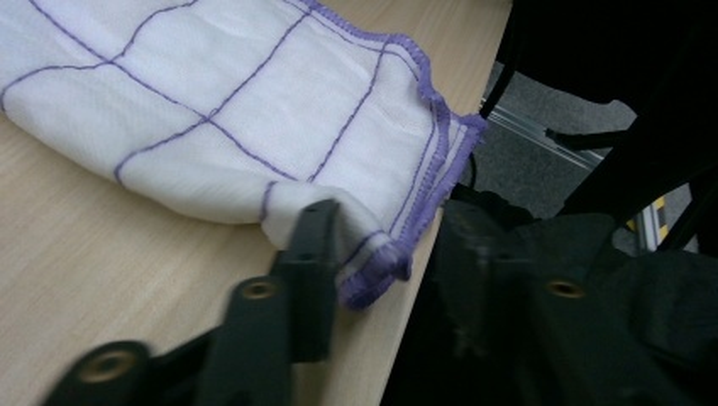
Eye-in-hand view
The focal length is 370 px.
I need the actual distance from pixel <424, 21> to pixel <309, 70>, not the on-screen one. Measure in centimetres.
9.6
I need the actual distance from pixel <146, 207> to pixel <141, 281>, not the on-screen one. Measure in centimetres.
2.6
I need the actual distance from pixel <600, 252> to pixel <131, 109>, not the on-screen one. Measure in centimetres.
26.8
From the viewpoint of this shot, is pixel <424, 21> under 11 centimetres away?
no
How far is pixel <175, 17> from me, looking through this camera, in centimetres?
15.5
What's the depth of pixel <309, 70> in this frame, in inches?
6.6
